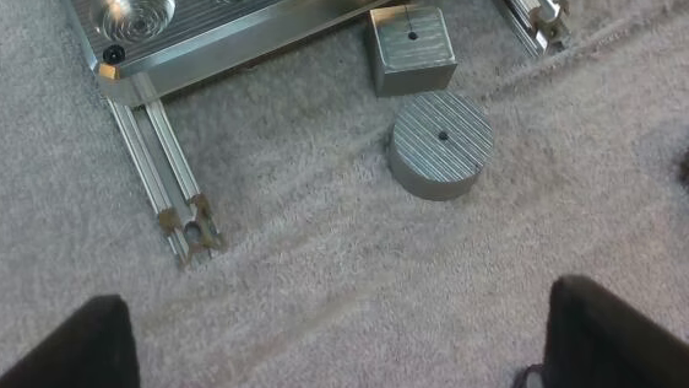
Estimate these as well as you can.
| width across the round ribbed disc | 47 millimeters |
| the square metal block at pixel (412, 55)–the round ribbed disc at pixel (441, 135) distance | 47 millimeters |
